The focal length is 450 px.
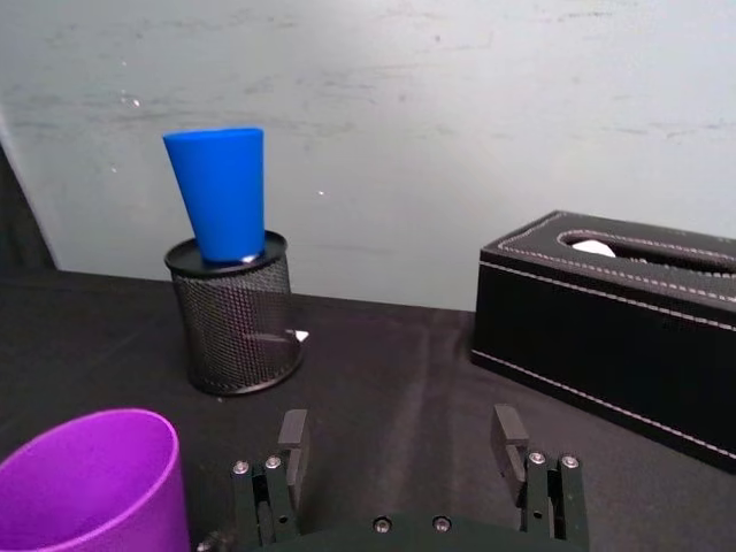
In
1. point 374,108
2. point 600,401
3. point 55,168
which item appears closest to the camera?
point 600,401

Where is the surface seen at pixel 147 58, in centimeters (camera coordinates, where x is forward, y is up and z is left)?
(72.0, 35.1, 35.2)

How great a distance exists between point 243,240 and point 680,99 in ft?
1.773

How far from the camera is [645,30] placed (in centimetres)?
51.5

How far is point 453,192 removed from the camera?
65.9 centimetres

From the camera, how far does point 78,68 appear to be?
766 mm

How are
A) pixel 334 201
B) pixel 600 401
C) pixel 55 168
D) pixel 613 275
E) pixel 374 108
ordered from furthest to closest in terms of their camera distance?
pixel 55 168
pixel 334 201
pixel 374 108
pixel 600 401
pixel 613 275

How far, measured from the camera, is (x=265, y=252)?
0.319 meters

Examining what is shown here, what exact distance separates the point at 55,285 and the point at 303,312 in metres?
0.310

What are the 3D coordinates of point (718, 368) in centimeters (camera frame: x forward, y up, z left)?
(24.0, -4.9, -18.8)

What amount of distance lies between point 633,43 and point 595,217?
0.287m

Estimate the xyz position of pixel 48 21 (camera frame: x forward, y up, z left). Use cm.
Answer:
(74.7, 42.5, 52.9)

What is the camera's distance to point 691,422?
0.849ft

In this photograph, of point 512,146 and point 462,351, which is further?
point 512,146

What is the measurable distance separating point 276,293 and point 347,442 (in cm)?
11.1

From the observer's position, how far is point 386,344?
0.385m

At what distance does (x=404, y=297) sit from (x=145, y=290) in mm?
403

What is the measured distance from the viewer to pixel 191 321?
1.025 ft

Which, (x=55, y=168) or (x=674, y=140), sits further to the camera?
(x=55, y=168)

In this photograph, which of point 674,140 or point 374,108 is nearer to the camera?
point 674,140

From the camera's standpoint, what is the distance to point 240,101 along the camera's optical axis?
27.60 inches

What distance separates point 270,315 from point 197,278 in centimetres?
5.6

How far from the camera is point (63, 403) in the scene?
0.324 metres
